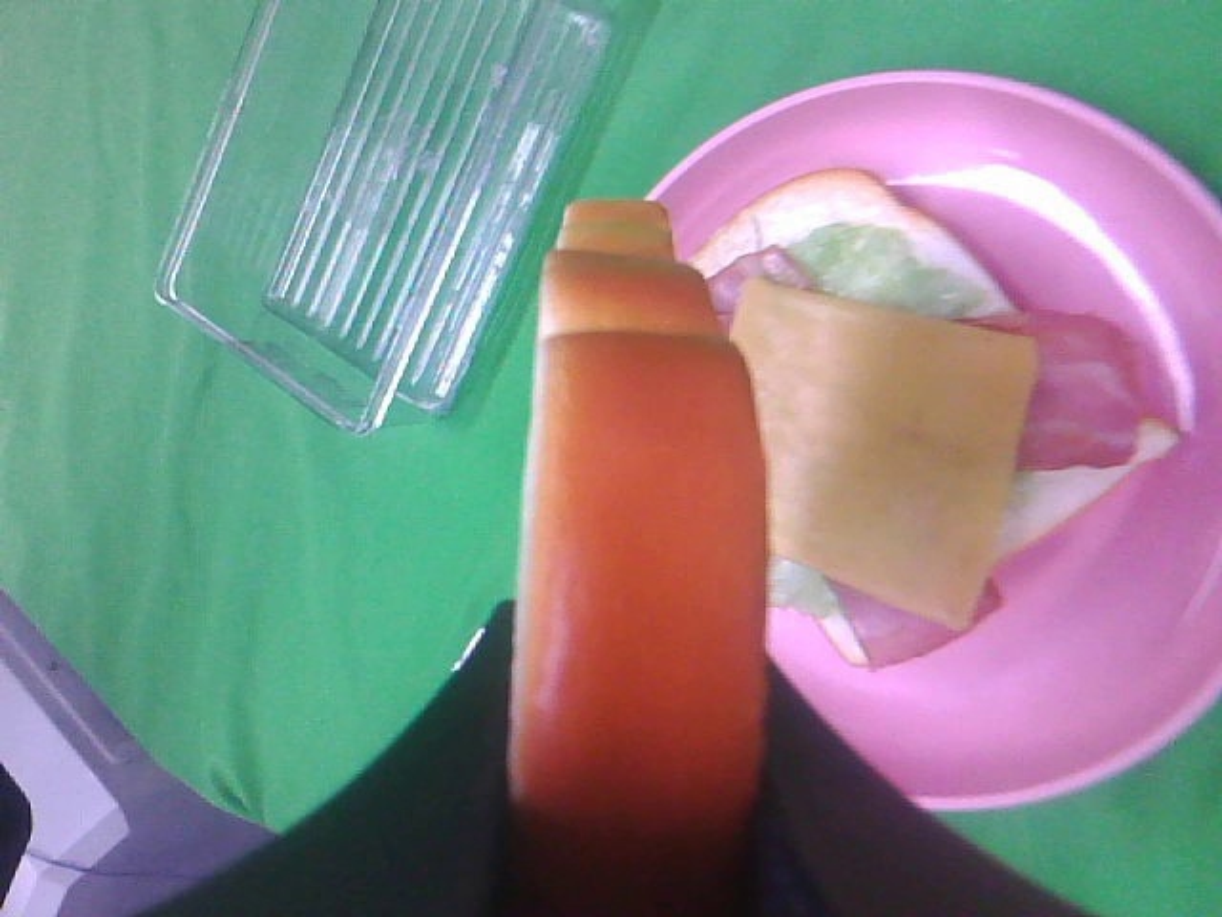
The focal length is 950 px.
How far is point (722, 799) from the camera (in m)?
0.072
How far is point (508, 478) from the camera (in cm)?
36.8
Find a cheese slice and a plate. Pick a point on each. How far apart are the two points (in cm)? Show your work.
Cheese slice: pixel (892, 411), depth ≈ 26.9 cm
Plate: pixel (1096, 663), depth ≈ 26.3 cm
Offset across the image ≈ 8.7 cm
Depth offset = 26.9 − 26.3 = 0.6 cm
Straight-line distance = √(offset across the image² + depth offset²) = √(8.7² + 0.6²) = 8.7 cm
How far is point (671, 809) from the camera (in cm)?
7.0
